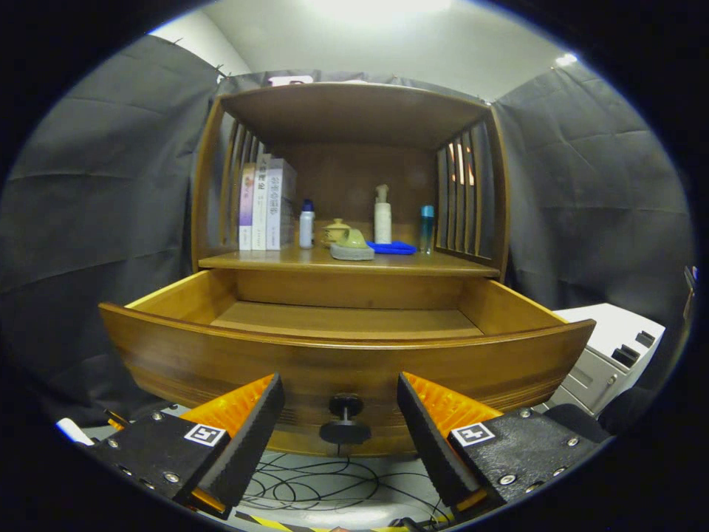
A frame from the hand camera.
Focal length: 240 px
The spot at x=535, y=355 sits 6.0 in from the camera.
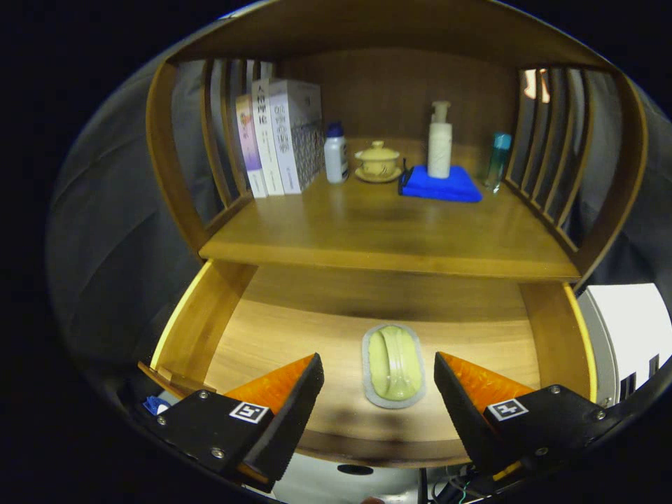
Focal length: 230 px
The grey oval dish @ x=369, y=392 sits 8.6 in from the camera.
